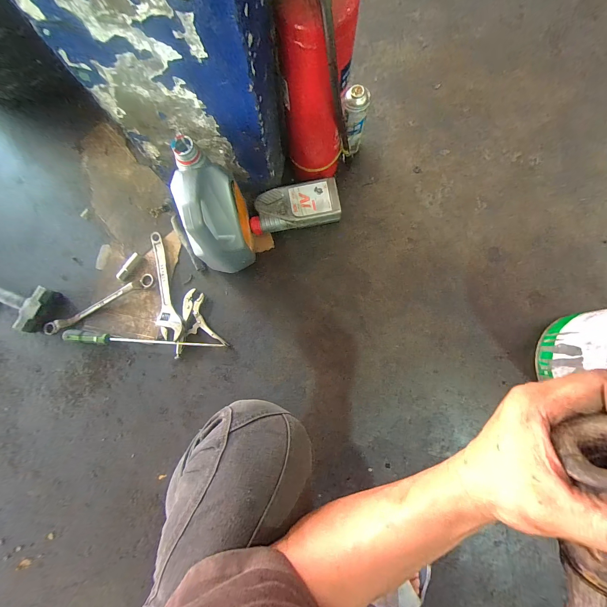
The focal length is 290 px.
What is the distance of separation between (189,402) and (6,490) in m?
0.54

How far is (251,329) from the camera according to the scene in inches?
28.94

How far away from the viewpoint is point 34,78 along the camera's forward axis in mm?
724

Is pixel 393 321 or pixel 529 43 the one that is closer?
pixel 393 321

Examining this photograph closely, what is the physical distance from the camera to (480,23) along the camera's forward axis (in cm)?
86.9

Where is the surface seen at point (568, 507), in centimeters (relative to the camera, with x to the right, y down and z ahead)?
(14.5, 11.2, 15.7)

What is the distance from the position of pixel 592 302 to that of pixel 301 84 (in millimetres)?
869

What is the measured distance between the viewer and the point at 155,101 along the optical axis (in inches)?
19.60

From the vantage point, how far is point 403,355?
725 mm

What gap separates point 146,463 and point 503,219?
1.13 metres

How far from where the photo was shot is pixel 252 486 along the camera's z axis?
28.7 cm

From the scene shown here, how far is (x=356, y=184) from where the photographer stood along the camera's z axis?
0.78 metres

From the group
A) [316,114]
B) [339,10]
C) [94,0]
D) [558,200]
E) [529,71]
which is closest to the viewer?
[94,0]

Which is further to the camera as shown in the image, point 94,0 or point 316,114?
point 316,114

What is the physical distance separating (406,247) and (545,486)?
65.0 cm

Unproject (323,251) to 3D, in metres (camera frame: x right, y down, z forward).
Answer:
(0.051, -0.137, 0.751)

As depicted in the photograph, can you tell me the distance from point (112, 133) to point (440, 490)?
3.477 feet

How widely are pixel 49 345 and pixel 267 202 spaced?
64.1 centimetres

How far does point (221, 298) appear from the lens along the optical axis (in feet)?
2.46

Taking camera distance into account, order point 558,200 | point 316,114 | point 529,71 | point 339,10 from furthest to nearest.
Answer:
point 529,71 → point 558,200 → point 316,114 → point 339,10

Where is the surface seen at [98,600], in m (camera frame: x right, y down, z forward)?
(-0.493, 0.713, 0.689)

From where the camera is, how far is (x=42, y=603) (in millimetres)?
710
